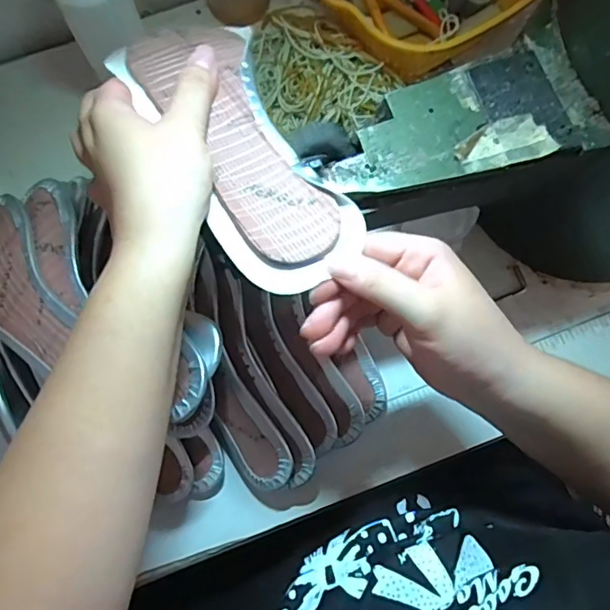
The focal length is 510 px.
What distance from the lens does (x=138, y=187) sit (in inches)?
10.50

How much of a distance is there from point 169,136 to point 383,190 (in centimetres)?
12.4

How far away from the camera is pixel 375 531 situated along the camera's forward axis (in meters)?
0.349

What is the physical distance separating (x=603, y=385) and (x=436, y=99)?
194 millimetres

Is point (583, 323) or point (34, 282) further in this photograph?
point (583, 323)

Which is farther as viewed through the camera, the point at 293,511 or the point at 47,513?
the point at 293,511

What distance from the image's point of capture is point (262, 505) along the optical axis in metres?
0.435

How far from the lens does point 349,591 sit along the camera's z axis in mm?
333

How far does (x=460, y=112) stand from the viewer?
312 millimetres

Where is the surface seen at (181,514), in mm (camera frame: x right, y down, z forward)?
(-104, 177, 435)

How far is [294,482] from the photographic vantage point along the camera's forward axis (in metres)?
0.412

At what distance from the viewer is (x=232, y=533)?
0.434 metres

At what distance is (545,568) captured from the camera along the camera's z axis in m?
0.229

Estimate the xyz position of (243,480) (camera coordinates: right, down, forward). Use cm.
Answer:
(-5.2, 14.8, 43.7)

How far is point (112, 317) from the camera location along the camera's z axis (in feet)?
0.811

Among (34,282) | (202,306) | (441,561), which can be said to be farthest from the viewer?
(202,306)

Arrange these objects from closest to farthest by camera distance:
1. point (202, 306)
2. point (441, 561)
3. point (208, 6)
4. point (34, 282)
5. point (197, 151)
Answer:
point (197, 151) → point (441, 561) → point (34, 282) → point (202, 306) → point (208, 6)

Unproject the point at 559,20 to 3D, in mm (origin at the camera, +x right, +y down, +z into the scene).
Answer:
(159, -178, 321)

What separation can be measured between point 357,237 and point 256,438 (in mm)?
203

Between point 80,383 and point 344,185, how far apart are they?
0.178 metres

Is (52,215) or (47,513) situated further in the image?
(52,215)

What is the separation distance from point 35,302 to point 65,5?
0.729ft

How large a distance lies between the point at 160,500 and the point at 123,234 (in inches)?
10.40
